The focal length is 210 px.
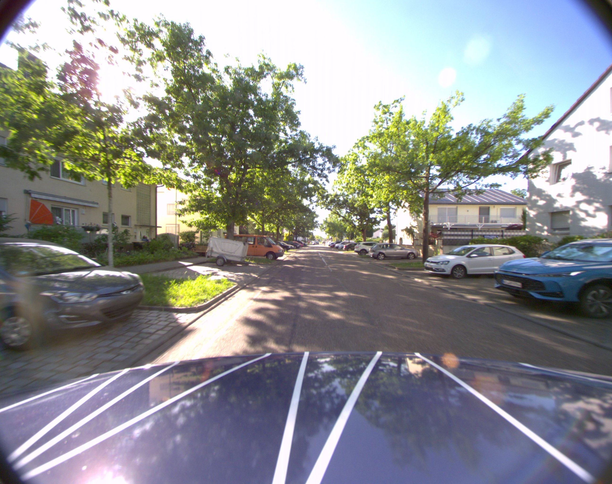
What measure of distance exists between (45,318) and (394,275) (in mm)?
11797

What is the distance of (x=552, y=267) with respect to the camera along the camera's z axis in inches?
211

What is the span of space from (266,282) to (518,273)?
795 cm

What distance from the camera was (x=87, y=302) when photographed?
3.24m

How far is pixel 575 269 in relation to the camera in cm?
509

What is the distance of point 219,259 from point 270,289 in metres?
6.15

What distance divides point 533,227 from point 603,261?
1118cm

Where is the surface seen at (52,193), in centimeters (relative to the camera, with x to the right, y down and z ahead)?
(-1364, -270, 1152)

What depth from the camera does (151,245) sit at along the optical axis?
15298 mm

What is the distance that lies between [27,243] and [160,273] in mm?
5002

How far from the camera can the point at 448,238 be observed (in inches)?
734

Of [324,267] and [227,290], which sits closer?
[227,290]

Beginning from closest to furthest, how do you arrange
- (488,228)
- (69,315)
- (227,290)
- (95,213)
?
1. (69,315)
2. (227,290)
3. (95,213)
4. (488,228)

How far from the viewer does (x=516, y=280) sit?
5276 mm

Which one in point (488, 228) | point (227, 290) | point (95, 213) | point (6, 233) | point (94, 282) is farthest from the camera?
point (488, 228)

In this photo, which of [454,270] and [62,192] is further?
[62,192]

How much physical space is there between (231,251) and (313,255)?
1293cm

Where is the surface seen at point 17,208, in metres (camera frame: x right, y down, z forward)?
(-13.69, -1.71, 10.16)

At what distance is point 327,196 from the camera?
29.8m

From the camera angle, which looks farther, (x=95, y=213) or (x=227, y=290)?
(x=95, y=213)

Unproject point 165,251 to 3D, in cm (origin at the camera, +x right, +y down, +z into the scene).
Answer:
(-1056, 52, 1607)

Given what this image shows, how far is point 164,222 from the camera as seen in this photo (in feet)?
88.7

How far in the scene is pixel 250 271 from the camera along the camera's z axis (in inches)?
464
